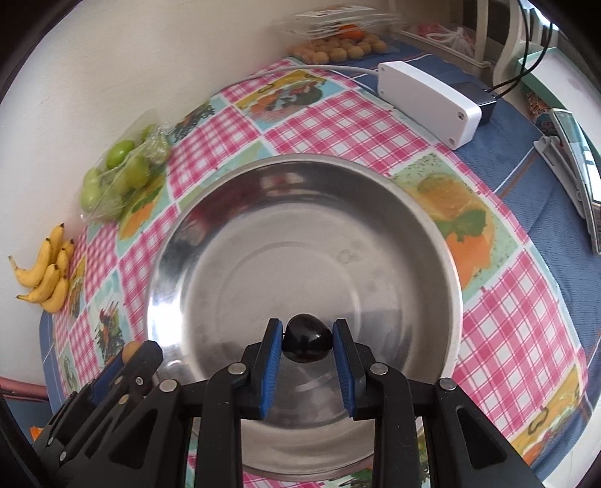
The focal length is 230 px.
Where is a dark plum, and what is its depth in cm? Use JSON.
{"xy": [307, 344], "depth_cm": 11.2}
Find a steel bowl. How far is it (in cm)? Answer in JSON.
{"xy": [413, 269], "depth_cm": 14.1}
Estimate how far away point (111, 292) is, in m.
0.229
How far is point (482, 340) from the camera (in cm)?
12.2
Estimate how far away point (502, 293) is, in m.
0.126
